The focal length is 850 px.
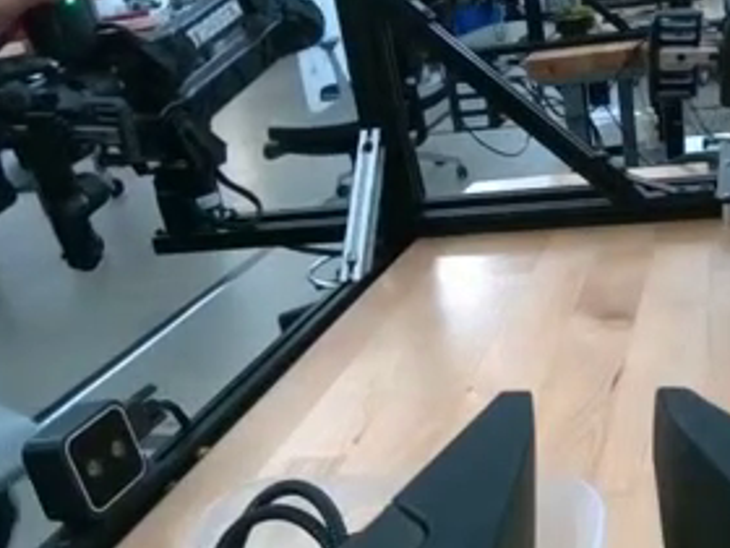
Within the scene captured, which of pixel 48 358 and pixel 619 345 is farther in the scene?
pixel 48 358

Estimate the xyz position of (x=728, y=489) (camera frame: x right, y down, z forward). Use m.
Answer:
(0.034, 0.020, 0.072)

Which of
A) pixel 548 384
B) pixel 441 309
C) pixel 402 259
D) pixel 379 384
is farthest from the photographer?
pixel 402 259

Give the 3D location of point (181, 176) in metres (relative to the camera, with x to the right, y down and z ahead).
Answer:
(-0.178, -0.099, 0.890)

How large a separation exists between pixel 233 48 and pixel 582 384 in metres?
0.568

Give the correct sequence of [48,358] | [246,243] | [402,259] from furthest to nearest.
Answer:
1. [48,358]
2. [246,243]
3. [402,259]

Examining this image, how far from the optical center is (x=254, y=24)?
2.977 feet

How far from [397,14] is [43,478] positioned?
0.488 meters

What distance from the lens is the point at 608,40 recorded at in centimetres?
196.8

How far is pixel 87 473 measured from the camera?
43.9 centimetres

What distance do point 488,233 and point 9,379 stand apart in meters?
2.277

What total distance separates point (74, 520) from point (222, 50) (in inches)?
21.99

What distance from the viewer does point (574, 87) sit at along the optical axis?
202.9 cm

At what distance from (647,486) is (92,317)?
293.9 cm

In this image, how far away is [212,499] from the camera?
45.9cm

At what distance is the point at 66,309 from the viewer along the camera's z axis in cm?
326.3

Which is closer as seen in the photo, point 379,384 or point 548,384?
point 548,384

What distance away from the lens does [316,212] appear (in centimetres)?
88.2

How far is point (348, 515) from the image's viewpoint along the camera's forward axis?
41.2 cm

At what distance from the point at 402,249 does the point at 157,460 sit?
0.362 metres

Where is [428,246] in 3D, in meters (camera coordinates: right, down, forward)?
(0.063, -0.026, 0.788)

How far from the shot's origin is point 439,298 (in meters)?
0.655

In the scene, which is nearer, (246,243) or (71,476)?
(71,476)
